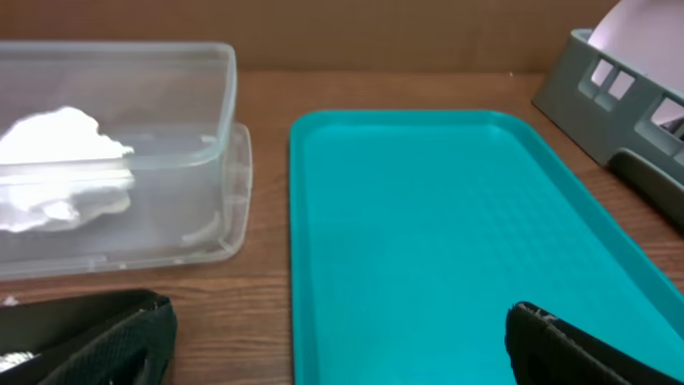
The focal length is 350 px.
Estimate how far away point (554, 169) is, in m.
0.391
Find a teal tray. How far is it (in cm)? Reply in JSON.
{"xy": [450, 226], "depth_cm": 32.9}
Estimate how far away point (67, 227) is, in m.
0.251
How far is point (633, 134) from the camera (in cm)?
38.4
